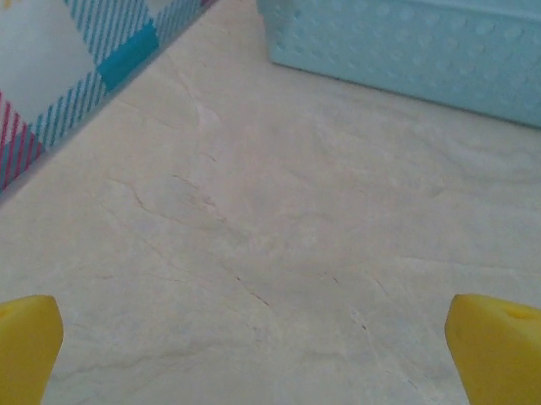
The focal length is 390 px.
How much reach is still needed along the approach axis to get level with the basket at (432,33) in metres?
Answer: The basket at (432,33): 0.185 m.
The basket at (432,33) sideways from the fingers: how far in metres?
Answer: Should be 0.114 m right.
Which vertical adjustment, up or down in the camera picture, aims the jaws straight at the basket at (432,33)?
Answer: Head up to aim at the basket at (432,33).
